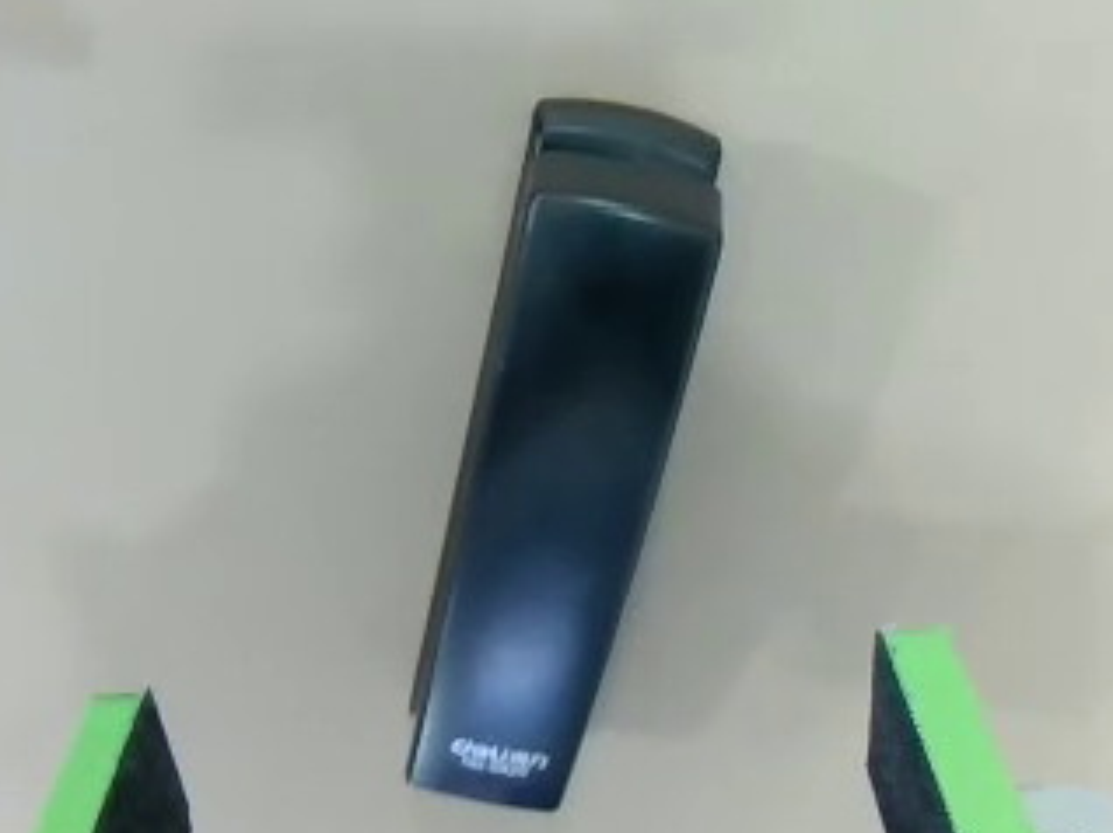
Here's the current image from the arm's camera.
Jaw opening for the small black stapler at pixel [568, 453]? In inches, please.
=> Something like 1.1 inches.
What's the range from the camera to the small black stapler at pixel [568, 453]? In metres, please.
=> It's roughly 0.182 metres from the lens.
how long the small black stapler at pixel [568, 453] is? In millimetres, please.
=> Maybe 122 millimetres.
